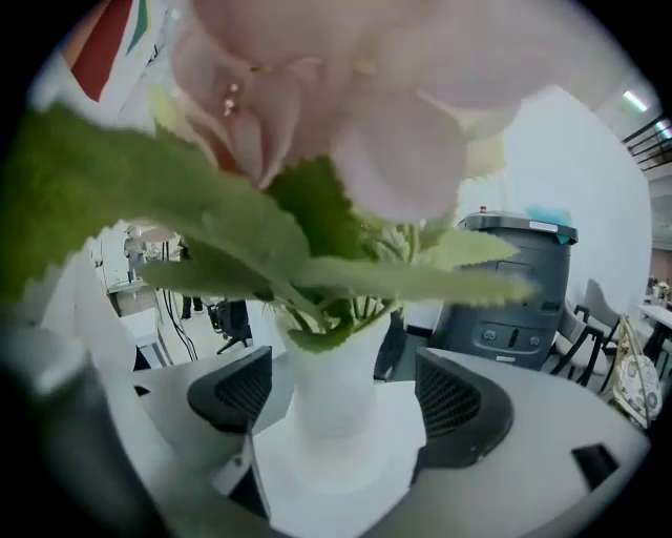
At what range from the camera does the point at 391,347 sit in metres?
0.924

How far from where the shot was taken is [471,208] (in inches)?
35.84

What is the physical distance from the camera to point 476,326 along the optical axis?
52.2 cm

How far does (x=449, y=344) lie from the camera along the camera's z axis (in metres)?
0.611
